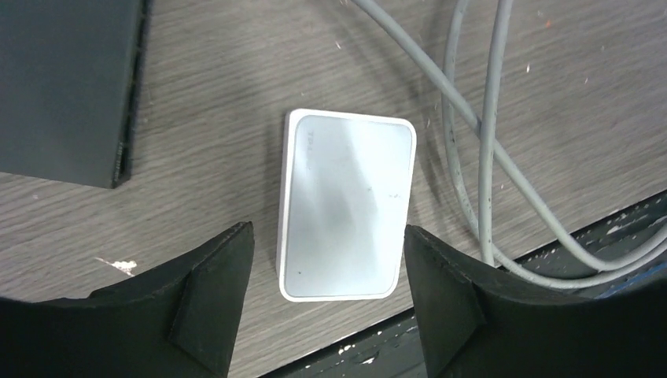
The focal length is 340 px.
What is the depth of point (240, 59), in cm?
17.5
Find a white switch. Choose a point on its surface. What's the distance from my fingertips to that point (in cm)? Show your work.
Where the fingertips would meet: pixel (327, 232), depth: about 14.9 cm
White switch: pixel (347, 205), depth: about 18.1 cm
Ahead = object depth - fingertip depth = 18.1 - 14.9 = 3.2 cm
Right of the fingertips: about 1.0 cm
Down from the fingertips: about -1.0 cm
Total distance = sqrt(ahead^2 + right^2 + down^2) = sqrt(3.2^2 + 1.0^2 + (-1.0)^2) = 3.5 cm
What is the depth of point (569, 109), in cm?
23.2
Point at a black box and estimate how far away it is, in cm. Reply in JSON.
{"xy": [63, 87], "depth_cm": 13.8}
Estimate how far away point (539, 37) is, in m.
0.215
